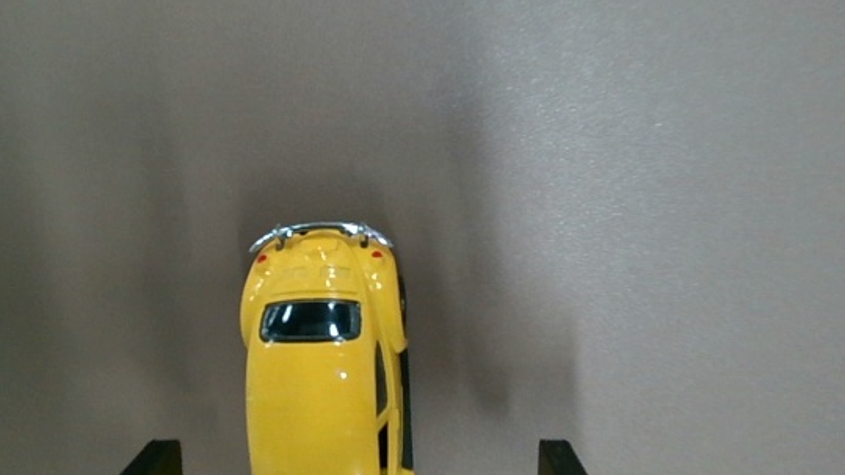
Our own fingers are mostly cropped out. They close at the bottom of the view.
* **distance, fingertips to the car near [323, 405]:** 2 cm
